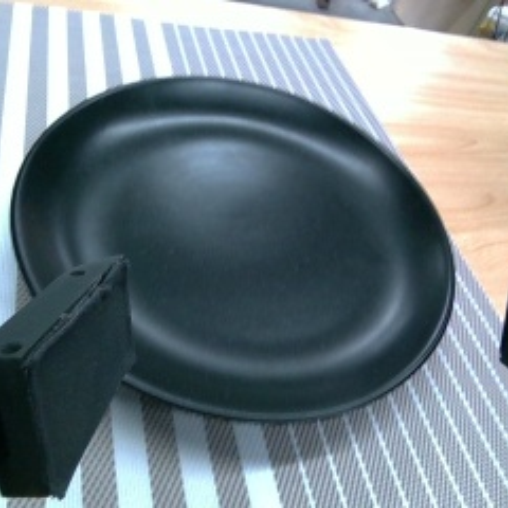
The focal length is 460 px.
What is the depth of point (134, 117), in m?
0.254
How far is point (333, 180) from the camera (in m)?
0.278
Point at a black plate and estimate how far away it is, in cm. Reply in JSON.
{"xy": [200, 174], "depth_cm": 25.9}
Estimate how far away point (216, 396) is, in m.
0.172
